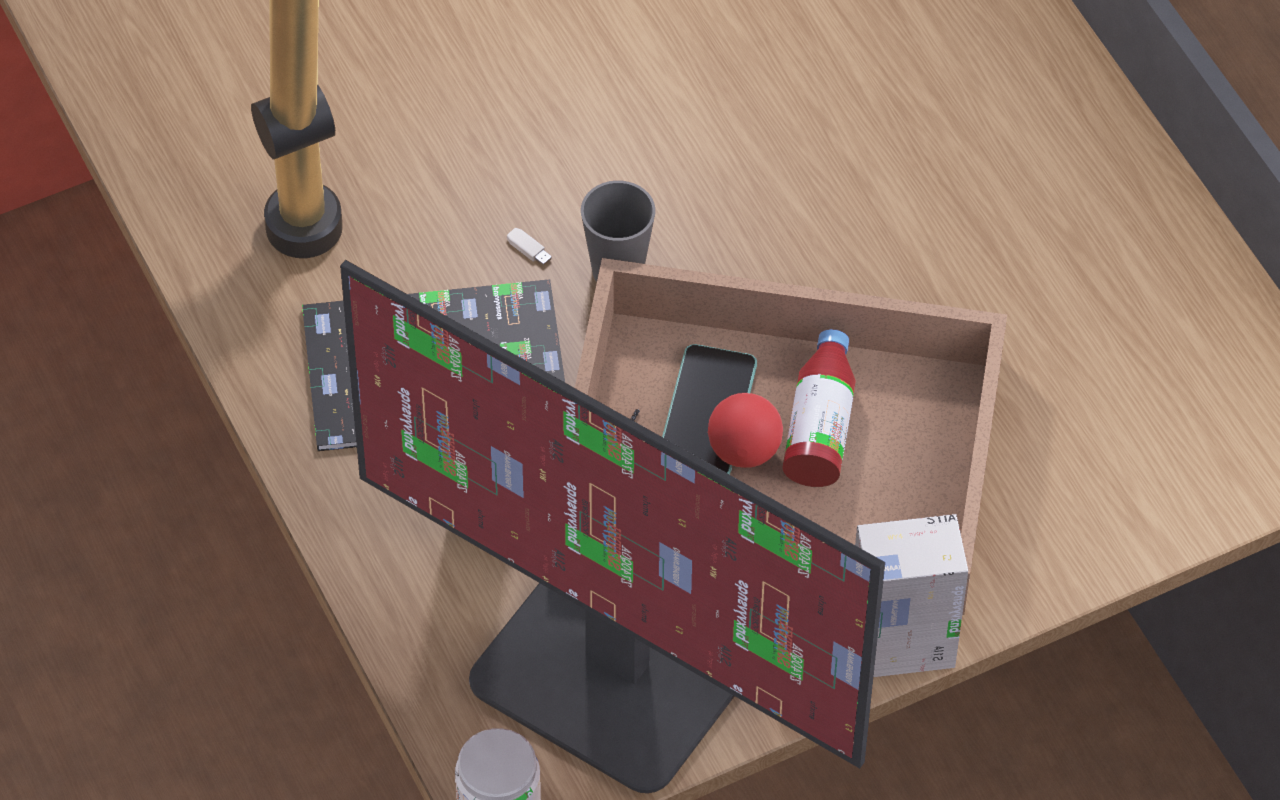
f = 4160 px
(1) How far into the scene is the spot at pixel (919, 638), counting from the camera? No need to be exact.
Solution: Approximately 3.9 m.
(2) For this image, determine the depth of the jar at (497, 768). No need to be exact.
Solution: About 3.7 m.
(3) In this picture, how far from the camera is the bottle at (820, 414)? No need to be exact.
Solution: Depth: 4.0 m.
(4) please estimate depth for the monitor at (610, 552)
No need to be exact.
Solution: Maybe 3.7 m.
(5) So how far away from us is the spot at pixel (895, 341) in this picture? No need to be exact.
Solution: About 4.1 m from the camera.
